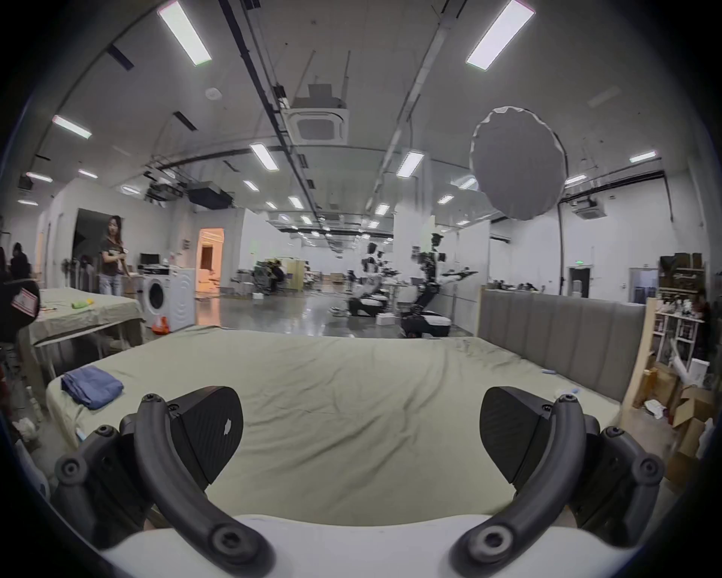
The distance between the camera and the spot at pixel (491, 375) comes out to 0.75 meters.
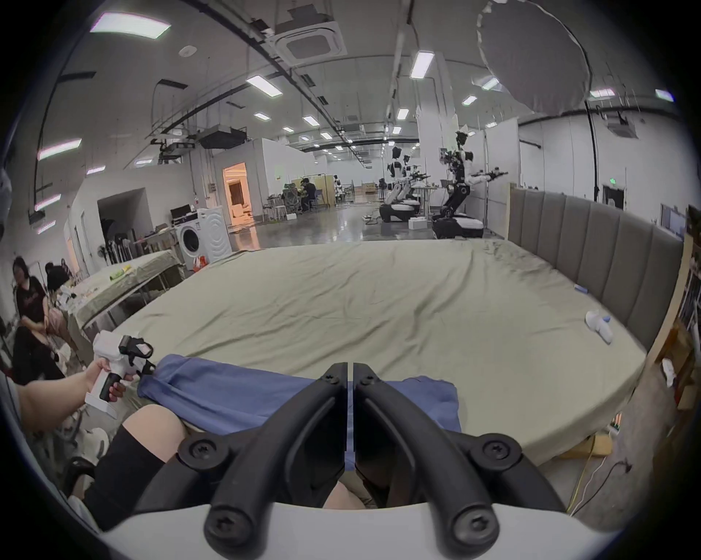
The distance between the camera and the spot at pixel (456, 309) comes out to 0.53 meters.
